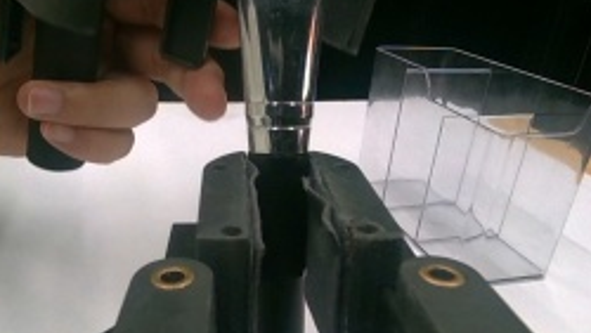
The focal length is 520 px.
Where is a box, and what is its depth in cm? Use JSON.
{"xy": [483, 133], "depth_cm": 24.1}
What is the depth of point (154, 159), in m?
0.390
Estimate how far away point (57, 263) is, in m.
0.262
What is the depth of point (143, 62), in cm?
21.1
